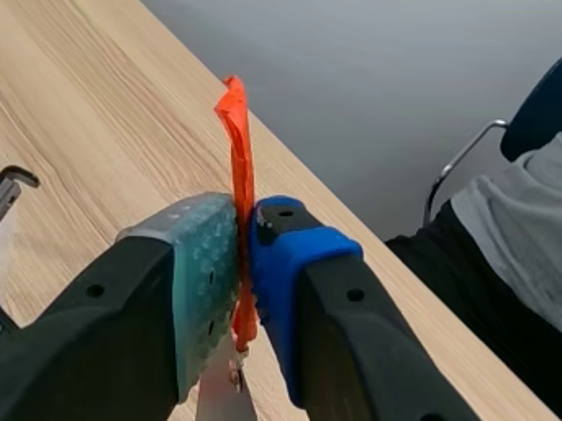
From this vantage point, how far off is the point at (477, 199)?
33.4 in

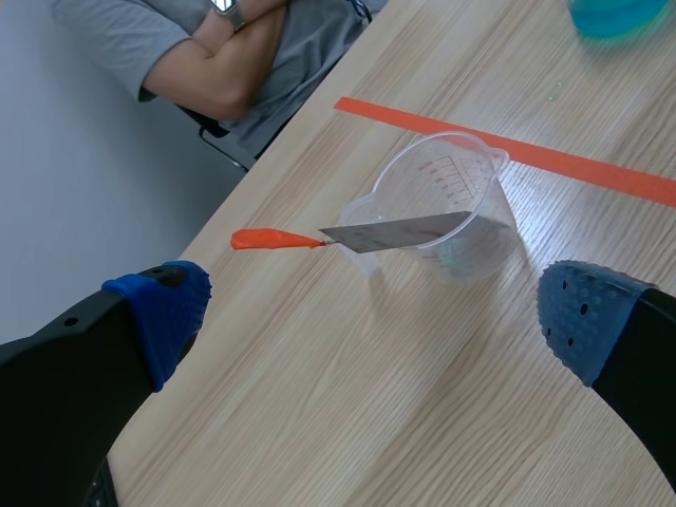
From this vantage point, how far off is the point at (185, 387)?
17.3 in

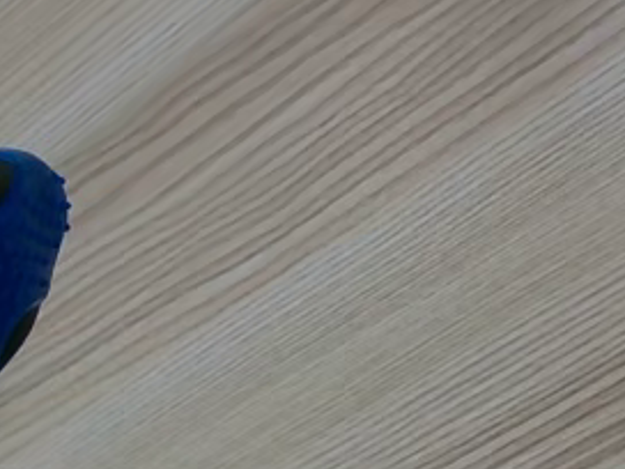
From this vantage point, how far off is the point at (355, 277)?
9.8 in

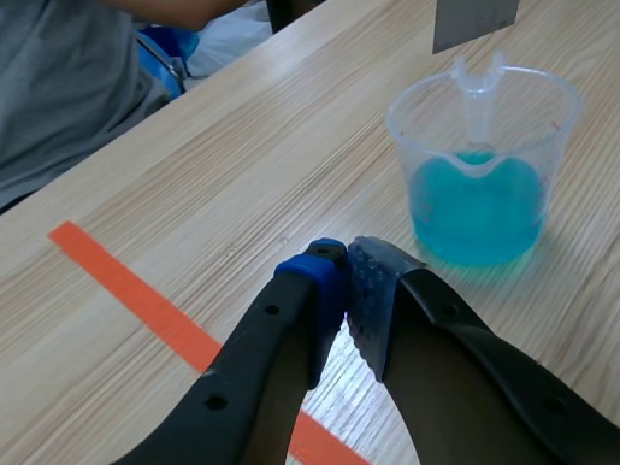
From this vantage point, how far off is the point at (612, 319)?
9.6 in

